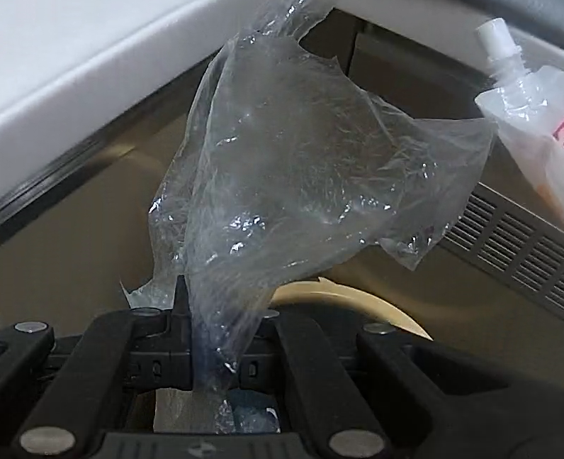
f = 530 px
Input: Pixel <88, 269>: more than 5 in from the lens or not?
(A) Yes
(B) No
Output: A
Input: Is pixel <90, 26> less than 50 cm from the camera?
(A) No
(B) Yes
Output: B
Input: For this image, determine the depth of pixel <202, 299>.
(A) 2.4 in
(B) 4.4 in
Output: B
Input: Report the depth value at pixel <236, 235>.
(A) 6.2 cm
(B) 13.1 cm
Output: B
